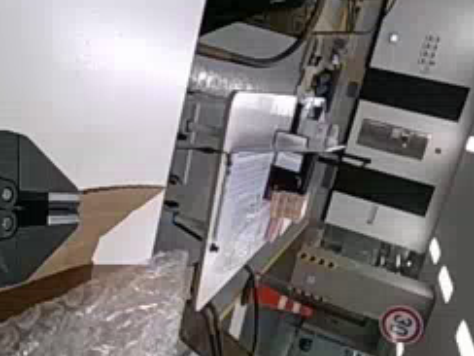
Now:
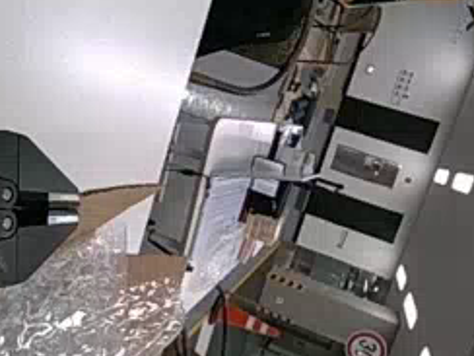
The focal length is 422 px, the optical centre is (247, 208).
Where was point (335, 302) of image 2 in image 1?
[366, 279]
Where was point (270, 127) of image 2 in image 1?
[291, 100]
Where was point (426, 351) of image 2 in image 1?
[464, 324]
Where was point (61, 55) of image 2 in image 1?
[49, 16]
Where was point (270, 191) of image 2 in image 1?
[294, 166]
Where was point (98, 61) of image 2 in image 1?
[92, 23]
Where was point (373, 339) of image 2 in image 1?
[408, 314]
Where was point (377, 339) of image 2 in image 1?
[412, 314]
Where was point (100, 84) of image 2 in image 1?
[97, 49]
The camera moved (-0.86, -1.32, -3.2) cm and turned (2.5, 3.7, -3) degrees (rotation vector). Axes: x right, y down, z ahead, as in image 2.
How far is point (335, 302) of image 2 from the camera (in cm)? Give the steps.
Same point in image 1: (366, 279)
Lens distortion: small
Corrected for the turn = (366, 279) rotated by (-2.5, -3.7, 3) degrees = (334, 302)
Shift in x = 334 − 335 = -1 px, too small to triangulate
Depth ≈ 797.1 cm
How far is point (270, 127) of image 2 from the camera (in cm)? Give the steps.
Same point in image 1: (291, 100)
Lens distortion: small
Corrected for the turn = (291, 100) rotated by (-2.5, -3.7, 3) degrees = (268, 122)
Shift in y = 122 − 127 = -5 px, too small to triangulate
Depth ≈ 147.1 cm
